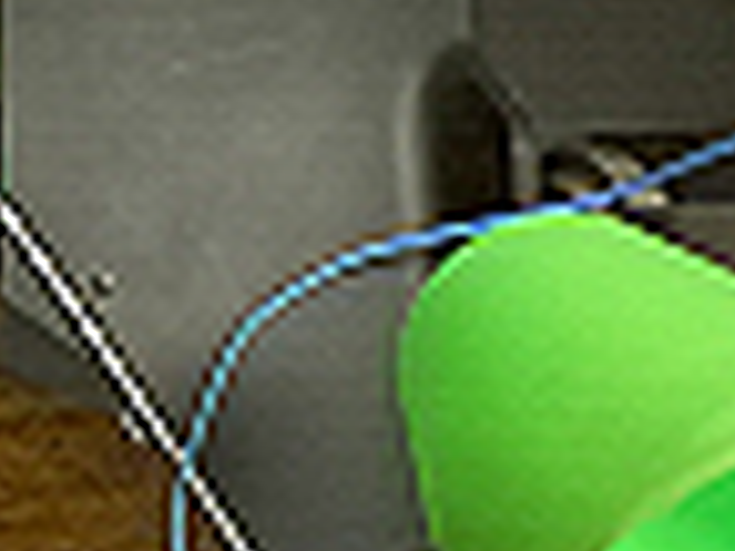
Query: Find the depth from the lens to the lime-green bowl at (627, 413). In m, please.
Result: roughly 0.12 meters
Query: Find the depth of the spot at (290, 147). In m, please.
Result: roughly 0.41 meters
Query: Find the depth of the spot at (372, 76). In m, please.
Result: roughly 0.43 meters
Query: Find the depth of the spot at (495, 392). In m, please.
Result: roughly 0.14 meters
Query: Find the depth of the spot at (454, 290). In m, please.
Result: roughly 0.18 meters
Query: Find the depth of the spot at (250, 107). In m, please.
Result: roughly 0.41 meters
